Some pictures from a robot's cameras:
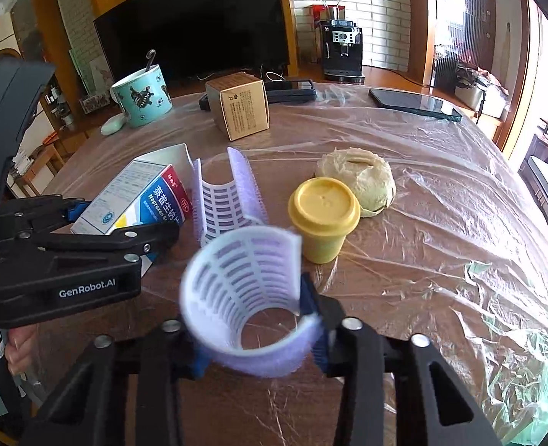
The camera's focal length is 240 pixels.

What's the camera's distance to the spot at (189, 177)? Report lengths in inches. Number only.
6.3
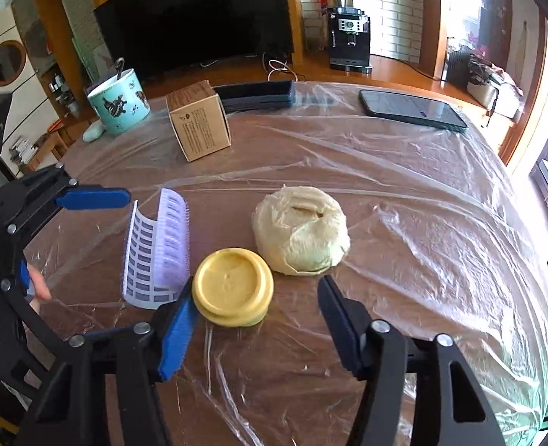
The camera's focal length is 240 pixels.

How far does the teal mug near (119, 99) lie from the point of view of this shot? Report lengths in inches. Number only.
9.7
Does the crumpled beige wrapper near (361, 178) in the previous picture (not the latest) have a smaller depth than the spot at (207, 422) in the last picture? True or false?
False
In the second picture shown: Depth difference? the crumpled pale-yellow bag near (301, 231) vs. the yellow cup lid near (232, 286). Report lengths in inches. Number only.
1.1
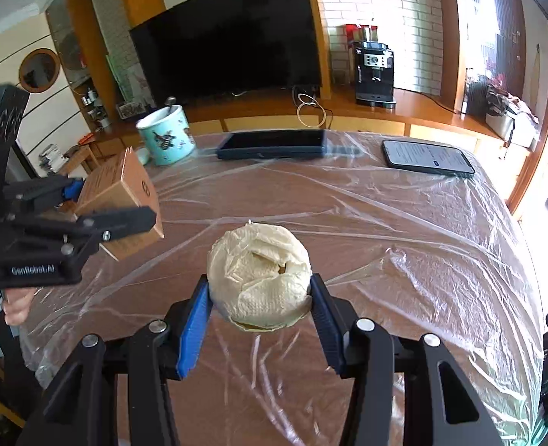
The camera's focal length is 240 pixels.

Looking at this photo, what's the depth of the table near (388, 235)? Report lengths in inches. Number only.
8.1
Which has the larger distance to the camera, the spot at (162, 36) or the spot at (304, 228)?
spot at (162, 36)
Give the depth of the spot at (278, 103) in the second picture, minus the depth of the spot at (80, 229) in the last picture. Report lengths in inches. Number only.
5.7
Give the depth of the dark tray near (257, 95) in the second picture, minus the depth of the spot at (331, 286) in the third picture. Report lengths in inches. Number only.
2.3
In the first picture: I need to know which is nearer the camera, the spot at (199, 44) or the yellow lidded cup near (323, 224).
yellow lidded cup near (323, 224)
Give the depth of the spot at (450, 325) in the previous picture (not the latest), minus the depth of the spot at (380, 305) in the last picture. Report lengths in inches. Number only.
-2.4
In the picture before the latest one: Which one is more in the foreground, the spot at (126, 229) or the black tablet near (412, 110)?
spot at (126, 229)
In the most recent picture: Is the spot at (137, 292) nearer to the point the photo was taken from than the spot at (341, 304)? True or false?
False
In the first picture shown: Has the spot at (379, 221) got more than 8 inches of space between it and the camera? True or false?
False
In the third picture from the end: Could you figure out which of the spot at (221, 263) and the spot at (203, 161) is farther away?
spot at (203, 161)
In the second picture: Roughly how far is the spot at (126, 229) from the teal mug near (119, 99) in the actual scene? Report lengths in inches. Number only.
8.5
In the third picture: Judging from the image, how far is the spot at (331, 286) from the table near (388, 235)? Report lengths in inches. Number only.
3.0
